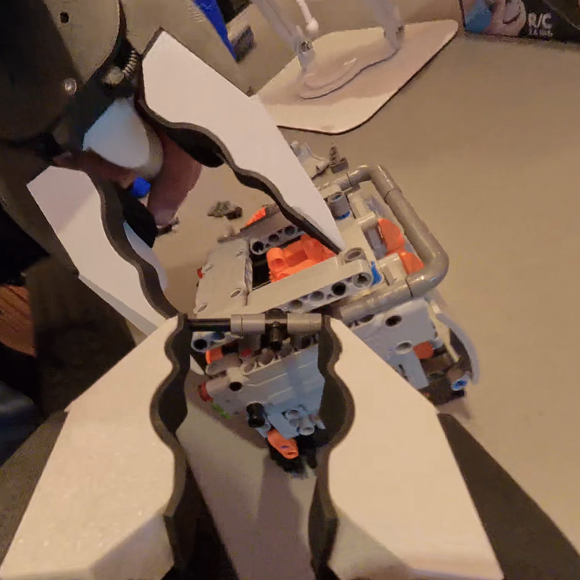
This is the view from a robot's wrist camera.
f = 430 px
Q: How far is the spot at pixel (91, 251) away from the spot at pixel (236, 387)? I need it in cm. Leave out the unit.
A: 7.9
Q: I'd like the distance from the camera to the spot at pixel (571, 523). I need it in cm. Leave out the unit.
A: 16.9
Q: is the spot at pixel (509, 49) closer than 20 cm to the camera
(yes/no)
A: no
